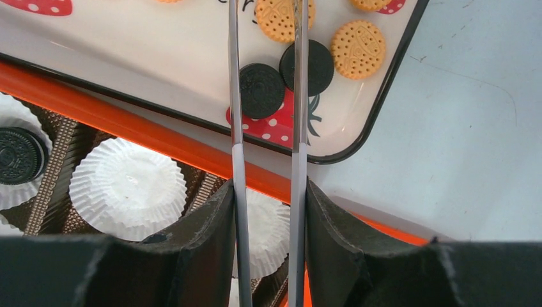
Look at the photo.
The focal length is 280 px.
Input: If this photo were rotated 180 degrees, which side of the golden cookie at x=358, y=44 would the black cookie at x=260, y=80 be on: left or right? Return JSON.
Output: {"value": "right"}
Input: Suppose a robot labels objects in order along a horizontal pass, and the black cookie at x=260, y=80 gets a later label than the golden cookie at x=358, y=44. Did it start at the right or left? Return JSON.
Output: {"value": "right"}
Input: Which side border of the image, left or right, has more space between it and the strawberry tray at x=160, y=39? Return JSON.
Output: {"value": "right"}
